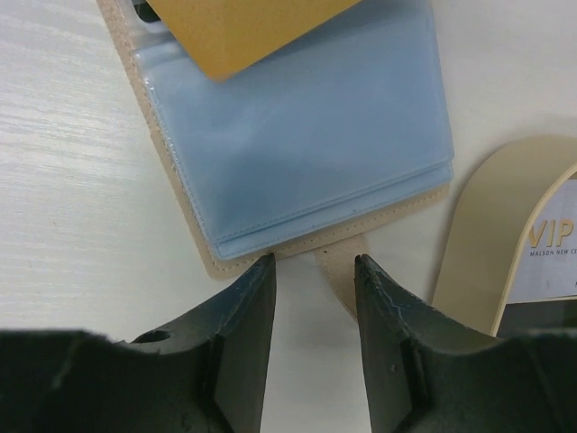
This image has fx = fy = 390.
(1) The orange card at pixel 236,26: left or right of the hand?
Solution: left
(2) The tray at pixel 488,225: left or right of the hand?
Solution: right
(3) How much space is there between your fingertips and the holder at pixel 297,135, in mm?
Solution: 49
(4) Give the along-axis distance from the fingertip plane to the orange card at pixel 236,26. Use mm.
Solution: 27
(5) how far do I still have to push forward to be even with the tray at pixel 488,225
Use mm.
Solution: 8
